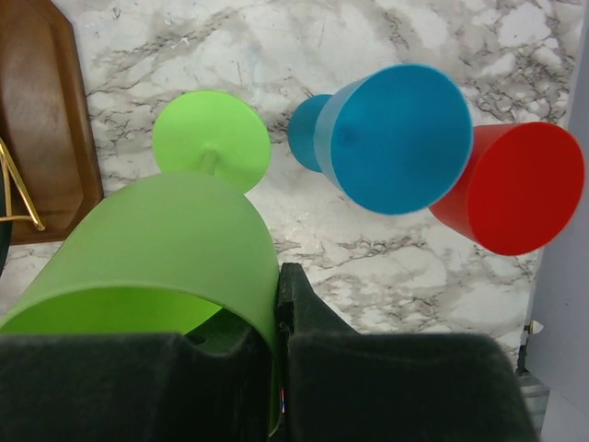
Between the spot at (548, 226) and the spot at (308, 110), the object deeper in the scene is the spot at (308, 110).
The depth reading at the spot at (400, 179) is 0.238 meters.
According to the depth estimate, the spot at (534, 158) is 0.222 meters from the camera.
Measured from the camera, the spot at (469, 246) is 0.414 meters away.
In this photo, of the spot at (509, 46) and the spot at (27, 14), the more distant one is the spot at (509, 46).
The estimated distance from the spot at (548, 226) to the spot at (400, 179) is 0.099 meters.
